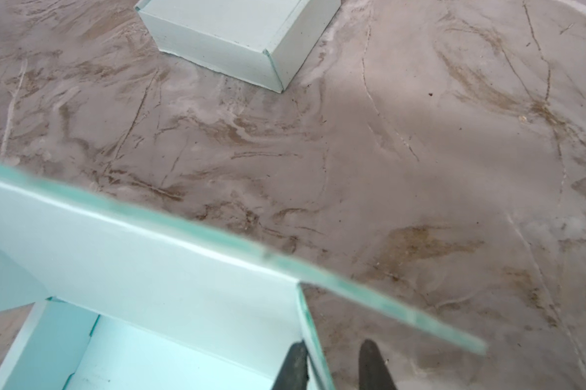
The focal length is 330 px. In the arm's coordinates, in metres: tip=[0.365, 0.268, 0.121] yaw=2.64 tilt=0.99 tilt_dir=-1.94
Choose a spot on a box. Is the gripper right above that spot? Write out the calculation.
Box: at (241, 8)
Where the gripper would land: (330, 359)
Offset right in the picture ≈ -0.084 m
Offset up in the picture ≈ 0.239 m
Picture right, in the arm's axes = (cos(yaw), sin(yaw)) = (cos(2.64), sin(2.64)) = (-0.877, 0.481)
Picture up, in the arm's axes = (-sin(yaw), cos(yaw)) = (-0.481, -0.877)
Move = offset right × picture right + offset up × picture up = -0.084 × (-0.877, 0.481) + 0.239 × (-0.481, -0.877) = (-0.041, -0.250) m
New position = tip + move = (0.365, 0.268) + (-0.041, -0.250) = (0.324, 0.018) m
Distance to move = √((-0.041)² + (-0.250)²) = 0.253 m
Lined up (within 0.02 m)? 0.253 ≥ 0.02, so no
